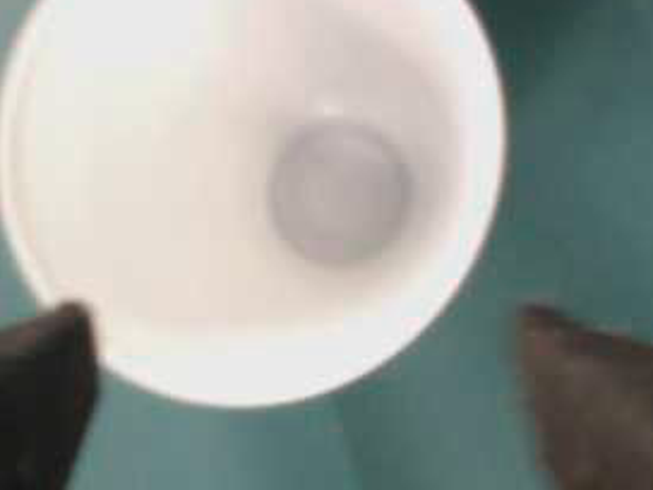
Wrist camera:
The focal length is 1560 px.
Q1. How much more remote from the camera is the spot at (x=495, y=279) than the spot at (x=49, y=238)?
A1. Around 5.0 centimeters deeper.

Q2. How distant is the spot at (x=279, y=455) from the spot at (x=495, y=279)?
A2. Around 5.6 centimeters, point to point.

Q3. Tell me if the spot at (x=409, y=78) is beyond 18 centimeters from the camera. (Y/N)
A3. Y

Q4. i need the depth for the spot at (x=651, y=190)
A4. Roughly 30.1 centimeters from the viewpoint.

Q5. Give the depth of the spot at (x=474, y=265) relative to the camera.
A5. 30.8 centimeters or so.

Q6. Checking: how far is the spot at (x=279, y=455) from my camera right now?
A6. Roughly 31.3 centimeters from the viewpoint.

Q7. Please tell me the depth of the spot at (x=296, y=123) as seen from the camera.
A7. It's roughly 31.5 centimeters from the lens.

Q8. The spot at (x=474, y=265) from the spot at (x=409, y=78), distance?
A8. Somewhere around 4.4 centimeters.

